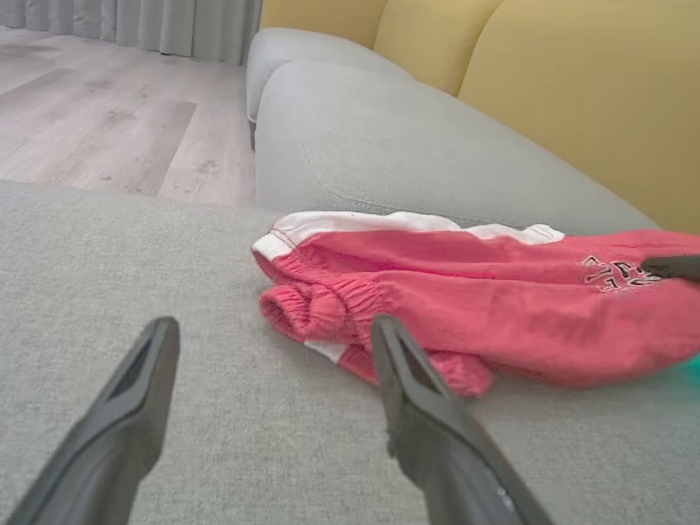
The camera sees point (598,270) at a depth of 31.1 centimeters.
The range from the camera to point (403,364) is 9.1 centimeters.
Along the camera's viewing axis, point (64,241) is 28.1 centimeters out.
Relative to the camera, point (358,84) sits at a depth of 119.1 centimeters.
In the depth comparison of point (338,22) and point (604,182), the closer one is point (604,182).
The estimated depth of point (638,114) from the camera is 93.9 centimeters.
